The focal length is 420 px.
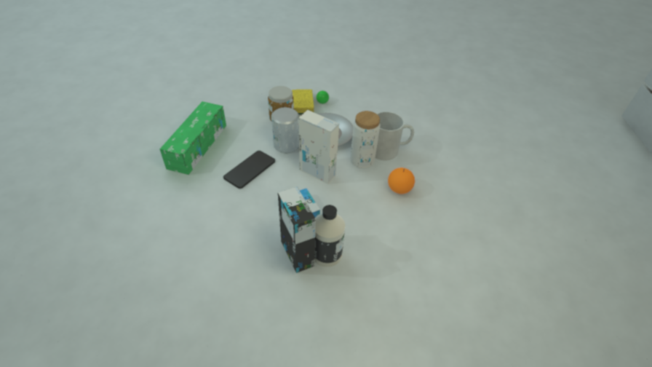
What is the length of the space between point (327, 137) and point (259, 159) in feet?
0.808

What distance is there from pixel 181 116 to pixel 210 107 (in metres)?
0.142

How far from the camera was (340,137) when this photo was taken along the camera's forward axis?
125.1 centimetres

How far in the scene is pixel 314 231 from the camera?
0.847 m

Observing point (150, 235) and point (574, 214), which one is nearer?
point (150, 235)

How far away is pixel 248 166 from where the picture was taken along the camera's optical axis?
3.759 ft

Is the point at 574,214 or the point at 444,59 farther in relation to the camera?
the point at 444,59

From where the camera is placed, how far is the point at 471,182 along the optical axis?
114.4cm

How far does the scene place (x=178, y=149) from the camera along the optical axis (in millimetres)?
1085

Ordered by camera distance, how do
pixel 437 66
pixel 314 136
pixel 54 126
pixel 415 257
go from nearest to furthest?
pixel 415 257, pixel 314 136, pixel 54 126, pixel 437 66

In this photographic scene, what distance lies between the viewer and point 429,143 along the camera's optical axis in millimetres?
1251

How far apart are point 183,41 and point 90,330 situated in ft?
3.835

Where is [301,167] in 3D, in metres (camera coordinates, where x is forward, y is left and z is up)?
(1.141, 0.066, 0.042)

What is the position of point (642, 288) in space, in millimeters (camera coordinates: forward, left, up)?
(929, -699, -232)

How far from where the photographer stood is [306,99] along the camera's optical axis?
1.341 metres

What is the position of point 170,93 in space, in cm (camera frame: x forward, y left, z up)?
(138.5, 51.1, 29.5)

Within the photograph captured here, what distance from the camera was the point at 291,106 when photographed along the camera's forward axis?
1256mm

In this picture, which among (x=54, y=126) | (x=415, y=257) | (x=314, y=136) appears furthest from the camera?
(x=54, y=126)

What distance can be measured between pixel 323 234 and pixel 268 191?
0.284 m

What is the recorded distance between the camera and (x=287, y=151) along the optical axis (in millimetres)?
1190

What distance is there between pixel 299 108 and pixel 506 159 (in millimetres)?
631

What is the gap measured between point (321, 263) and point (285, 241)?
9.4 cm

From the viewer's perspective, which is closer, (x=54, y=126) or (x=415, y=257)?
(x=415, y=257)
